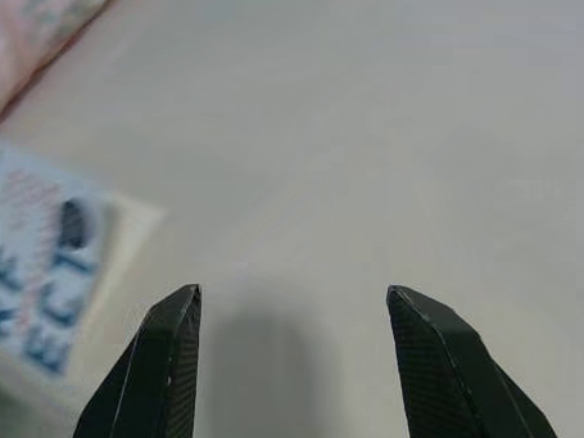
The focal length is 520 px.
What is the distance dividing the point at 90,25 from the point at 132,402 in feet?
1.947

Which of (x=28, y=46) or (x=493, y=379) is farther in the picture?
(x=28, y=46)

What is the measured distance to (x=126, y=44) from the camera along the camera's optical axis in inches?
21.25

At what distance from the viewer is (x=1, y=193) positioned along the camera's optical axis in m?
0.374

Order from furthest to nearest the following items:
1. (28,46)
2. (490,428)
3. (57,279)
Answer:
(28,46), (57,279), (490,428)

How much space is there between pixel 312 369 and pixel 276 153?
17.8cm

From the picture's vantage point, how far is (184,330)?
92 mm

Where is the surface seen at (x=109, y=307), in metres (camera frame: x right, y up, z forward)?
(-0.131, -0.064, 0.365)

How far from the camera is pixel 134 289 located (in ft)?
1.213

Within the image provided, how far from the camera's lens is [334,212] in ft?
1.251

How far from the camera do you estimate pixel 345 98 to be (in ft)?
1.460

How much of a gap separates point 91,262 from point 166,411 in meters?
0.283

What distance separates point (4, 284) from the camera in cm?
37.4

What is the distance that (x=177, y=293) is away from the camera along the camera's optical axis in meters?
0.106

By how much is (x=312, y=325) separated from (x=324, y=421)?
0.059 m

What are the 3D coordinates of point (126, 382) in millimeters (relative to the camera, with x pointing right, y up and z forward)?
(-25, -24, 75)

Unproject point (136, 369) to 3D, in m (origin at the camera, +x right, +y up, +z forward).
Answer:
(-0.024, -0.023, 0.077)

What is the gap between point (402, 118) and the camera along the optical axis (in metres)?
0.423

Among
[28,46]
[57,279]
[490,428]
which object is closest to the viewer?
[490,428]

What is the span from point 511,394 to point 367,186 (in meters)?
0.317

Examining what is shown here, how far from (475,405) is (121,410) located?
0.050 meters

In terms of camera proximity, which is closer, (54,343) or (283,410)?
(283,410)
